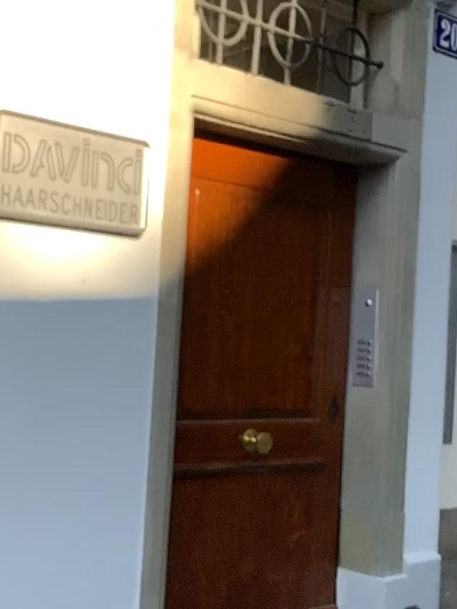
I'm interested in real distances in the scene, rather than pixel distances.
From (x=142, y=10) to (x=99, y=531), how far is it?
1.54 metres

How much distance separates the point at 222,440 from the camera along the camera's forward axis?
402cm

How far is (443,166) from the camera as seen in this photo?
4.49 meters

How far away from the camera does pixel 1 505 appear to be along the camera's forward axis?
311cm

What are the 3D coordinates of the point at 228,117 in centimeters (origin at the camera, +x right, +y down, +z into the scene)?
(0, -63, 389)

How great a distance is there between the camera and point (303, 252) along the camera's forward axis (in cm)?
428

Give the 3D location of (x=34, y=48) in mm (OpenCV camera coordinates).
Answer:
(-523, -693, 3144)

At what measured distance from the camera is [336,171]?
435cm

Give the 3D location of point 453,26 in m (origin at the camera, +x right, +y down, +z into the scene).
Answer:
(0.90, -1.11, 4.55)

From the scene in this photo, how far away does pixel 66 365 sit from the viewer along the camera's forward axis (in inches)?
129

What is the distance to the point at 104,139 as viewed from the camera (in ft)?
10.8

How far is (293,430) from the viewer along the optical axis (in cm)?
425

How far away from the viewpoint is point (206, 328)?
3965 mm
